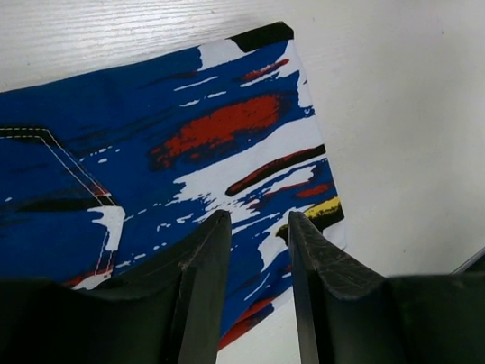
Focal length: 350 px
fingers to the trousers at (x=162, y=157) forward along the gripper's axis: 8 centimeters.
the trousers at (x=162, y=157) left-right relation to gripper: Left.
